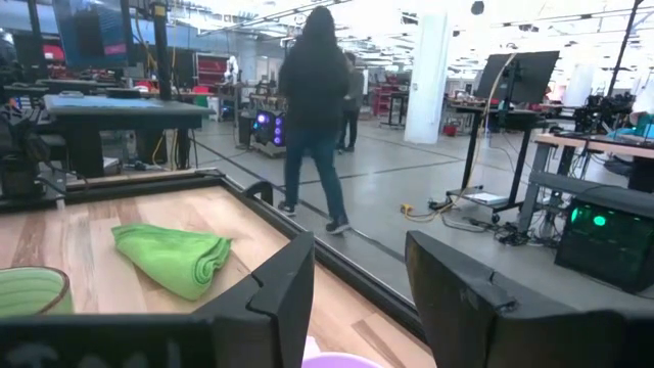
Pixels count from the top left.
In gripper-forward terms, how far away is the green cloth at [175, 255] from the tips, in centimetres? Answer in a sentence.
Depth-wise, along the approach, the green cloth at [175, 255] lies in front of the fingers by 27 cm.
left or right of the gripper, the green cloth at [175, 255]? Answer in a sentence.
In this image, the green cloth at [175, 255] sits on the gripper's left.
